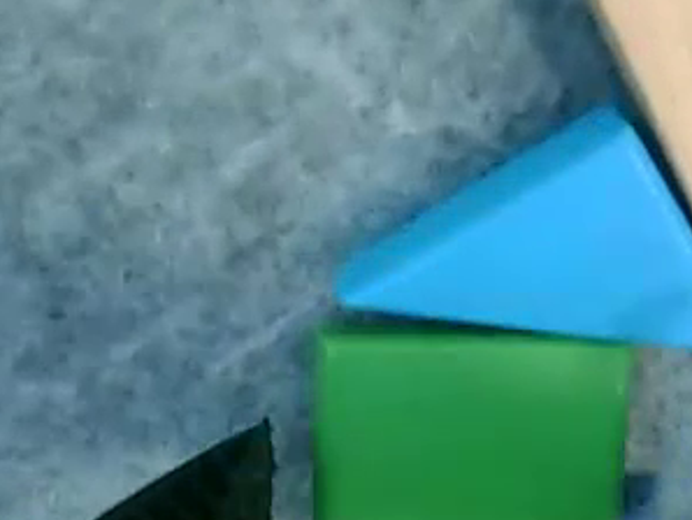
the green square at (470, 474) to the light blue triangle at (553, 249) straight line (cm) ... 2.8
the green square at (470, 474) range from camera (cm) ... 12.0
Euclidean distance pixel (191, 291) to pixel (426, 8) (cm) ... 4.1
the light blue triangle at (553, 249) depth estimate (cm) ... 11.2
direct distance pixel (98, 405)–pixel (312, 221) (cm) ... 3.7
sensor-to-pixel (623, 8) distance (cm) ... 9.7
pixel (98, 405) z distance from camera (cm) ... 12.8
